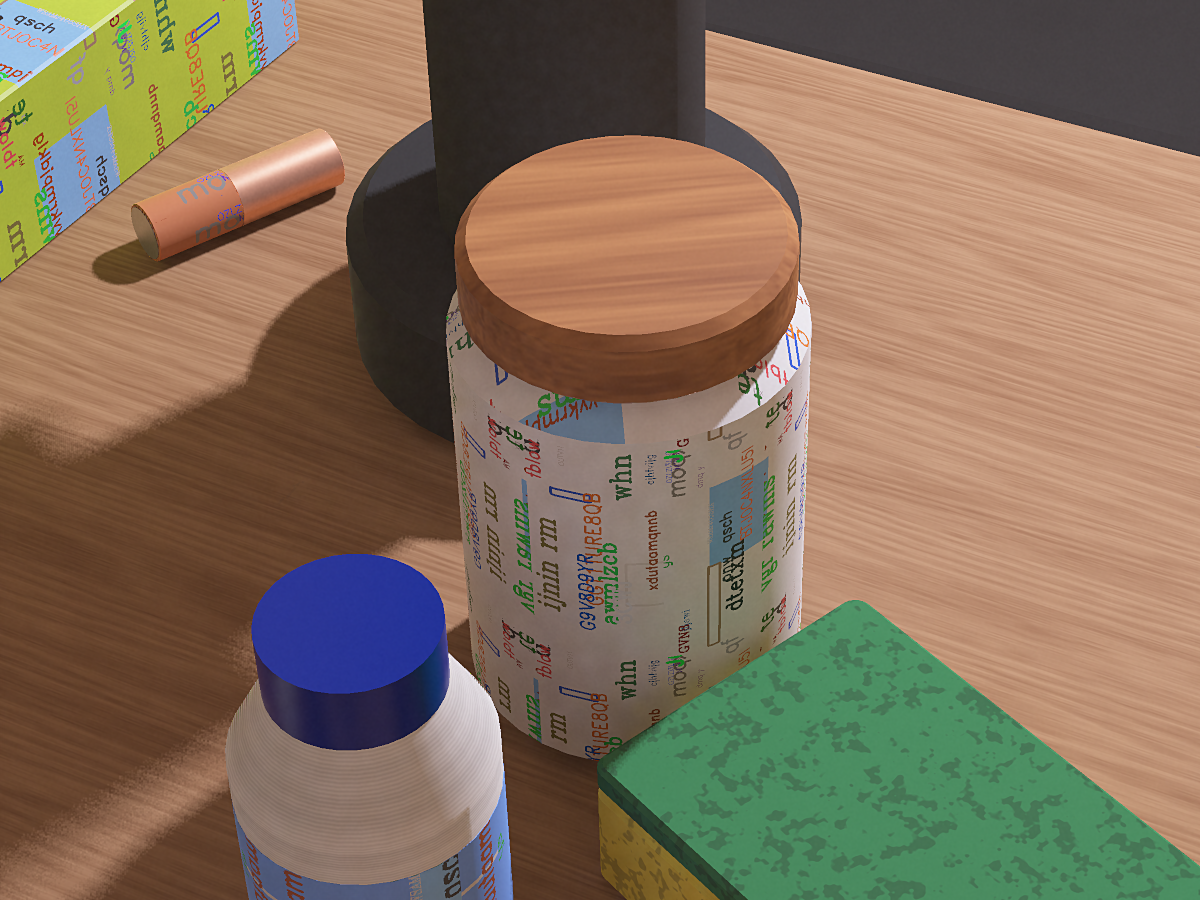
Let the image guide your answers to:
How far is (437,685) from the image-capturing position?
423mm

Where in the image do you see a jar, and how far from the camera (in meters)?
(627, 432), 0.456 meters

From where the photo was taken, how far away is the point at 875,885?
456mm

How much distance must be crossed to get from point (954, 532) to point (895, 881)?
122mm

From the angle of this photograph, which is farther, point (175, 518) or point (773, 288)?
point (175, 518)

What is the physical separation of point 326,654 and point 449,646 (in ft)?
0.41

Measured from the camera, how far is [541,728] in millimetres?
512

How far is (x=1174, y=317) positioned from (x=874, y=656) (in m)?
0.16

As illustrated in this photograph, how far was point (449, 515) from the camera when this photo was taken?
0.57 meters

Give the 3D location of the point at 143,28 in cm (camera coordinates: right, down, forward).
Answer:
(-10.7, -9.9, 64.2)

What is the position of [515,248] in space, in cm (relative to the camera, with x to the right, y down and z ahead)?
(-1.4, -3.4, 46.3)

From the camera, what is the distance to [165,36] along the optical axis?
651mm

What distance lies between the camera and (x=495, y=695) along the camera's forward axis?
1.704 ft

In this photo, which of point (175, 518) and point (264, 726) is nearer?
point (264, 726)

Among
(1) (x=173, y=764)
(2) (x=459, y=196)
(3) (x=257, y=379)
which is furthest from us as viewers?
(3) (x=257, y=379)

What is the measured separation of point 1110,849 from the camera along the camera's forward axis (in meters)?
0.46

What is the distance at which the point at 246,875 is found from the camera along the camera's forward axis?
45.2cm

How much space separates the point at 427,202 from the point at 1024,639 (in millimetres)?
160
